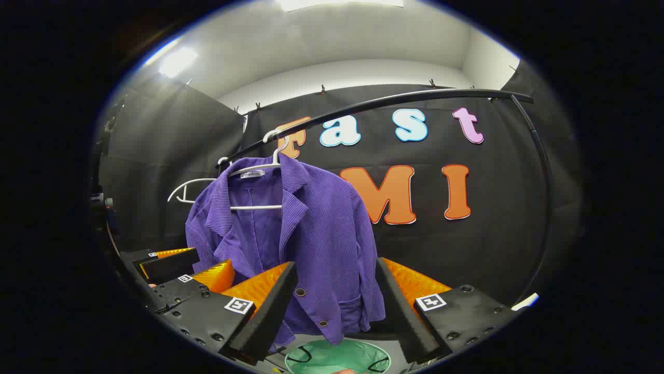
[INFO] pixel 455,286 depth (from camera) (m): 0.643
[INFO] far object pixel 317,258 vs pixel 466,239: pixel 466,239
[INFO] distance from camera to pixel 224,150 (m): 1.023
[INFO] pixel 455,286 to pixel 466,239 straight line (m): 0.356
